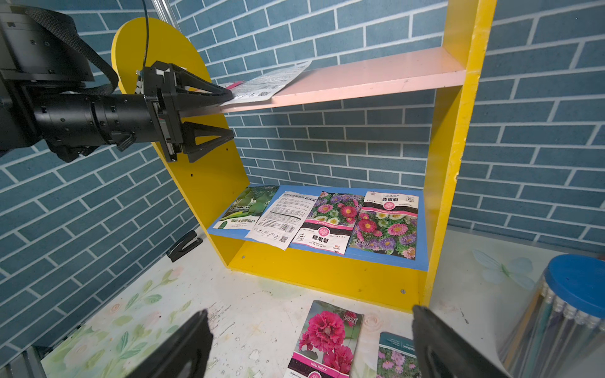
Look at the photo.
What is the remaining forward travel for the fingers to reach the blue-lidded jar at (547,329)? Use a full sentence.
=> In the gripper's forward direction, the gap from the tips to the blue-lidded jar at (547,329) measures 3.9 inches.
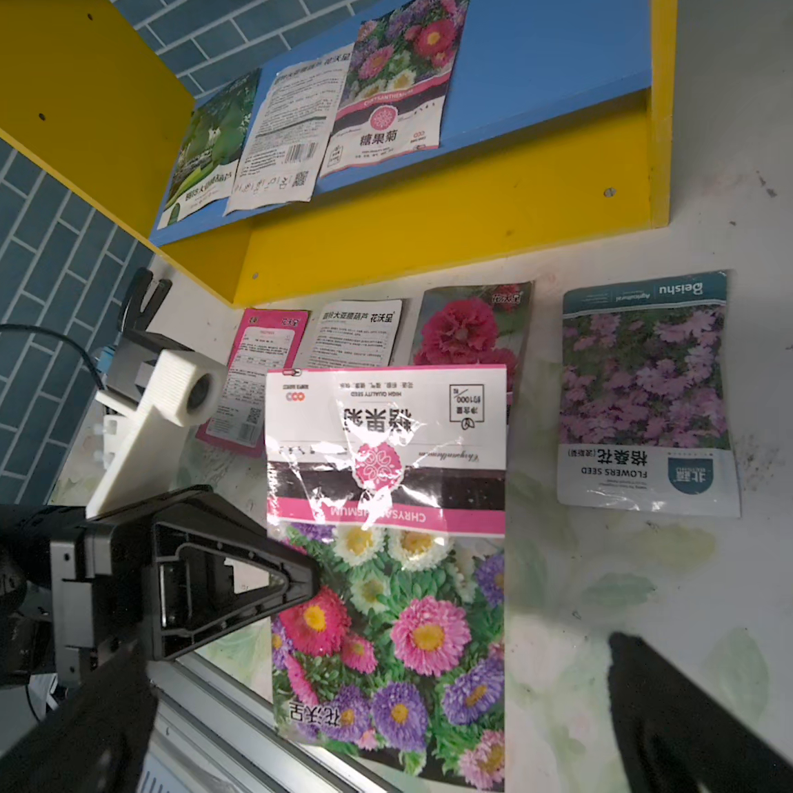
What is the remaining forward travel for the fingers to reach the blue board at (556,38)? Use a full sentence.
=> In the gripper's forward direction, the gap from the tips to the blue board at (556,38) measures 13.0 inches.
